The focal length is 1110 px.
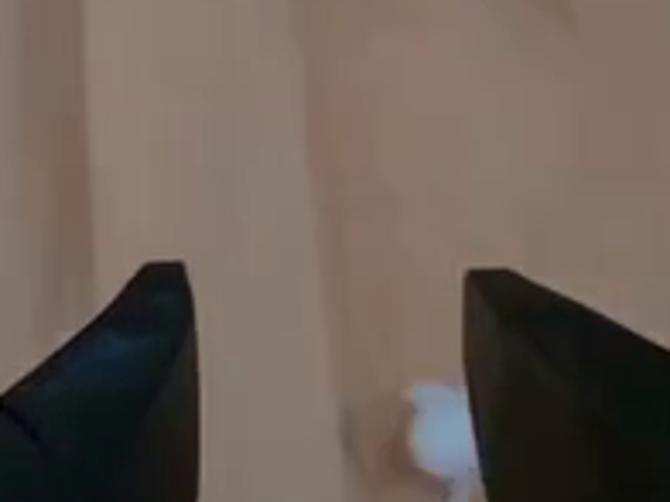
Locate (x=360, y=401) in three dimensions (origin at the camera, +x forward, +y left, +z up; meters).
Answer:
(0.222, -0.005, -0.029)

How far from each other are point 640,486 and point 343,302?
15.4 cm

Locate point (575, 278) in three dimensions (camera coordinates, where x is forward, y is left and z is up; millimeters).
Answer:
(248, -52, -5)

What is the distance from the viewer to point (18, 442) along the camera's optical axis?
70 millimetres

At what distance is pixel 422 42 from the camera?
9.96 inches

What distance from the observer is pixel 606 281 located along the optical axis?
0.25 m

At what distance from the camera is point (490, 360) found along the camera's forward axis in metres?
0.10

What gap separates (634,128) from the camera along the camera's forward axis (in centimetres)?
26.6

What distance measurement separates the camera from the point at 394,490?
0.22m

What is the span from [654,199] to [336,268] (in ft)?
0.27

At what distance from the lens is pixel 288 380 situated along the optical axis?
0.22m

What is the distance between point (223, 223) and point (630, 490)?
155 mm

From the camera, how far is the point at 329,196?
0.23 meters

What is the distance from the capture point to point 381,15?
251mm

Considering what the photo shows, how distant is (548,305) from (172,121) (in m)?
0.14

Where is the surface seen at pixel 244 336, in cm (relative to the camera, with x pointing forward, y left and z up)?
(21.8, 1.8, -1.6)

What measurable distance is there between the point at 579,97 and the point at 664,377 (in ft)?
0.62
